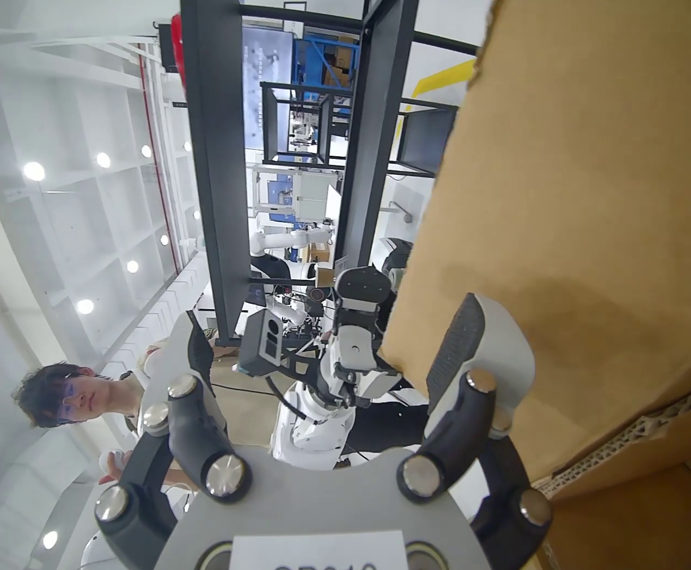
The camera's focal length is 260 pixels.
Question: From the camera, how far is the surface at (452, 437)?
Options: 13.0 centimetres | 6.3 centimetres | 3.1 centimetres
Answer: 6.3 centimetres

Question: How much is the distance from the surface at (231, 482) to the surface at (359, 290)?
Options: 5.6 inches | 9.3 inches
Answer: 9.3 inches

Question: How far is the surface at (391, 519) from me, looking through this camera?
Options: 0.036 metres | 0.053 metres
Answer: 0.053 metres

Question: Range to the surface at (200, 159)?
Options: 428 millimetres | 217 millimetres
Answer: 428 millimetres

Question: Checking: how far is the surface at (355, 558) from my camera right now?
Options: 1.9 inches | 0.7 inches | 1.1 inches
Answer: 1.9 inches

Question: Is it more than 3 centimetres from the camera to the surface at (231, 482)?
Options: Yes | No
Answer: Yes

